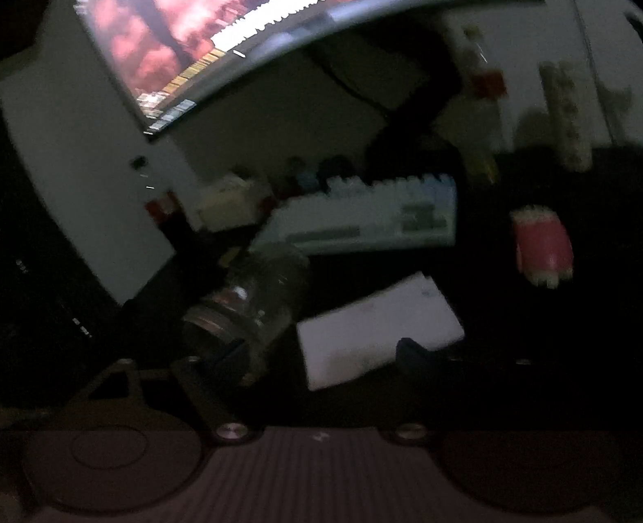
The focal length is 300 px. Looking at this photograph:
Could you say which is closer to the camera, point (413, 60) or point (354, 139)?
point (413, 60)

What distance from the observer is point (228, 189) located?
2.023 ft

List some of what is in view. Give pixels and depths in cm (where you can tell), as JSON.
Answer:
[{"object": "jar", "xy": [250, 306]}, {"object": "white cloth", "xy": [377, 330], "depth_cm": 27.5}]

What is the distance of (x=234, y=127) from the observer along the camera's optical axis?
661 mm

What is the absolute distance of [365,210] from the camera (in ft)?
1.363

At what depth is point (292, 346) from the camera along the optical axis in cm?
29.8

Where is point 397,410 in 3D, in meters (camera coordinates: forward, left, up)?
(0.204, -0.057, -0.111)

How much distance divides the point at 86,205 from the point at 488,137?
143.6 centimetres

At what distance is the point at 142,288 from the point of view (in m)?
0.579

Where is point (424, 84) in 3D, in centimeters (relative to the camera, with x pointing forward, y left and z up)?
(45.9, -18.6, 32.0)

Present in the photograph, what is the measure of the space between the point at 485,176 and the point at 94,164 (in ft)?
4.129

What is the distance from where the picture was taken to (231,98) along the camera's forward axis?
611 millimetres

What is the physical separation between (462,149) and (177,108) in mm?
506

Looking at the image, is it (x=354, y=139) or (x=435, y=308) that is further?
(x=354, y=139)

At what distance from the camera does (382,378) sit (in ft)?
0.760

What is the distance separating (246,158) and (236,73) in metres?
0.395

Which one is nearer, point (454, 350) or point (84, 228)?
point (454, 350)

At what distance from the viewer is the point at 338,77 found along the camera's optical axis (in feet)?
1.668
